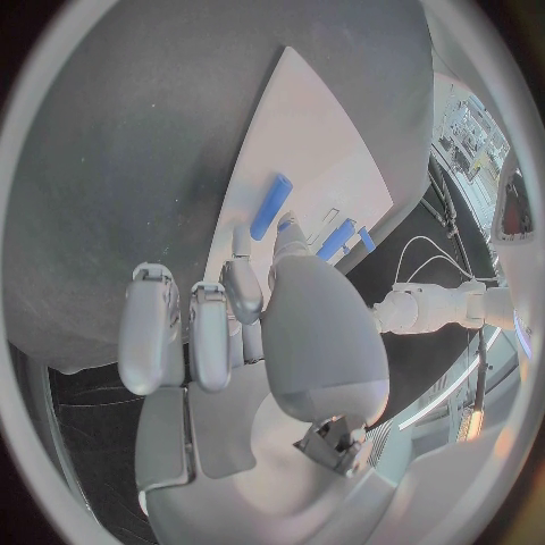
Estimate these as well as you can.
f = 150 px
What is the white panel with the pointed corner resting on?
The white panel is lying on a dark grey surface.
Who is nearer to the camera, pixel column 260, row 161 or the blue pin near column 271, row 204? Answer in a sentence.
Pixel column 260, row 161 is in front.
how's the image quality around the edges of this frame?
Fisheye distortion, dark blurry rim
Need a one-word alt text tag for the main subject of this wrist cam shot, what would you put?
Robotics
